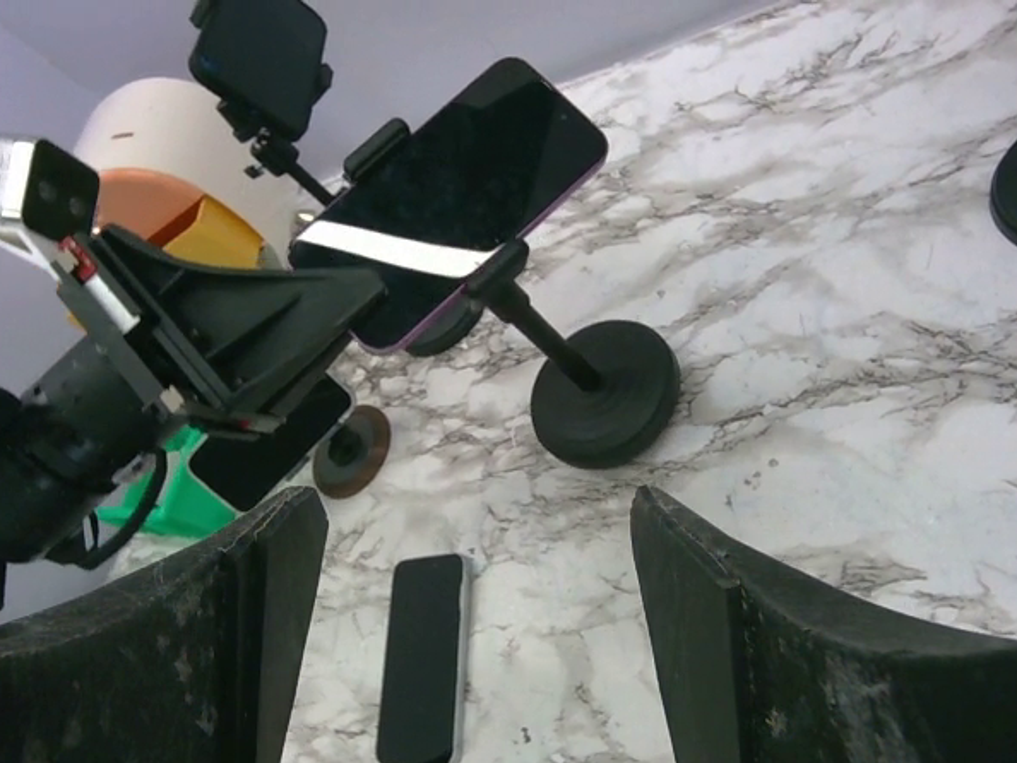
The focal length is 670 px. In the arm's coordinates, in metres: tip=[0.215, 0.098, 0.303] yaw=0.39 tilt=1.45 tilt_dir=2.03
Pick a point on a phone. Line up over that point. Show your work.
Phone: at (497, 161)
Where the gripper would land: (782, 694)
Error right in the image ≈ -0.025 m
Error up in the image ≈ 0.194 m
Image right, in the arm's axes = (cos(yaw), sin(yaw)) = (cos(0.39), sin(0.39)) = (0.925, 0.380)
Image up, in the arm's axes = (-sin(yaw), cos(yaw)) = (-0.380, 0.925)
Move = error right * image right + error up * image up = -0.025 * (0.925, 0.380) + 0.194 * (-0.380, 0.925) = (-0.097, 0.170) m
New position = tip + move = (0.215, 0.098) + (-0.097, 0.170) = (0.118, 0.268) m
Length of the move = sqrt((-0.097)^2 + 0.170^2) = 0.196 m
Lined up already (within 0.02 m)? 0.196 >= 0.02, so no
